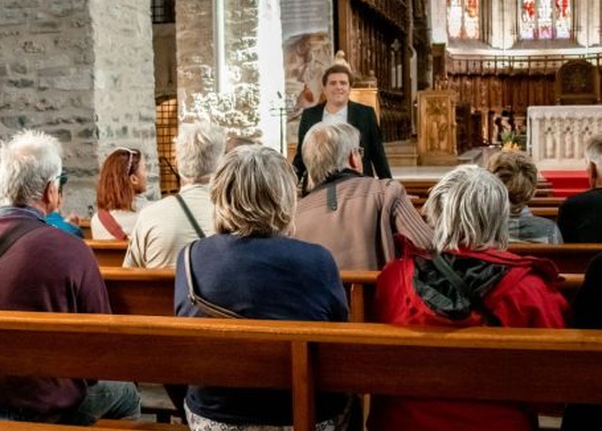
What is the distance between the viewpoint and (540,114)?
40.7 ft

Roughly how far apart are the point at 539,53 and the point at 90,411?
25.9 metres

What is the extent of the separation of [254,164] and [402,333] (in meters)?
0.63

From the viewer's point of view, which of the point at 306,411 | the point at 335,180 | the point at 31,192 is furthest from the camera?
the point at 335,180

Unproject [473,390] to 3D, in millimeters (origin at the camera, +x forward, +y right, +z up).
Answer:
(2150, 393, -401)

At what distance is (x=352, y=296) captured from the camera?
120 inches

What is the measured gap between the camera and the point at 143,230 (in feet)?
11.3

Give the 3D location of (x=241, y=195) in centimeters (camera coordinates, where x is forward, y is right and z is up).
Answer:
(240, -15, 5)

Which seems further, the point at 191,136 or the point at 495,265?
the point at 191,136

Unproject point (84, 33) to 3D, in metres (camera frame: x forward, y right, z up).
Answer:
(6.62, -1.57, 1.31)

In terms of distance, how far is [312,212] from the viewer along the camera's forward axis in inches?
132

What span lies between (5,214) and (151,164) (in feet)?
16.4

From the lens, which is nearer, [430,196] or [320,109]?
[430,196]

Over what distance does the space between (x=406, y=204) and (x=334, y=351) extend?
121 cm

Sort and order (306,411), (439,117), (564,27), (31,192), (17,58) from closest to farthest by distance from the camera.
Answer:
(306,411)
(31,192)
(17,58)
(439,117)
(564,27)

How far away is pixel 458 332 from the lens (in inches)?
81.7

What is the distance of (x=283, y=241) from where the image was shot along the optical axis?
2.38 meters

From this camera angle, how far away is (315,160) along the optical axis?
3.35 metres

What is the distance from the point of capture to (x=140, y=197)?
17.7 feet

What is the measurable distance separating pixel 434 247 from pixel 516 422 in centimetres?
46

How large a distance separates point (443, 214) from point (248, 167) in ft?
1.70

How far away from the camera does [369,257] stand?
131 inches

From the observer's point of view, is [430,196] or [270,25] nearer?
[430,196]
